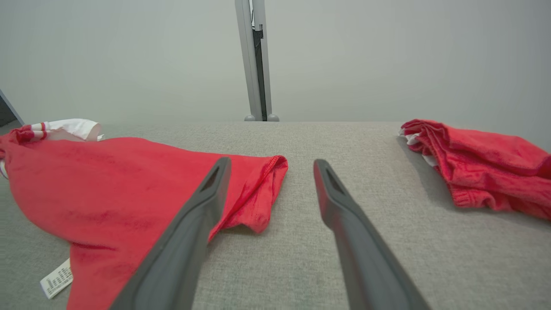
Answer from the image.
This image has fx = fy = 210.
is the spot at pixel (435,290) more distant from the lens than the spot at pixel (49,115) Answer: No.
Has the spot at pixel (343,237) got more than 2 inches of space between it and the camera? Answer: Yes.
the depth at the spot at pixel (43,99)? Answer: 30.1 inches.
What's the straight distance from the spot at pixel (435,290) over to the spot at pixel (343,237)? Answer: 5.1 inches.
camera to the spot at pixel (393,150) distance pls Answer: 11.0 inches.
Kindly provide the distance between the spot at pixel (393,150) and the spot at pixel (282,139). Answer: 6.1 inches.
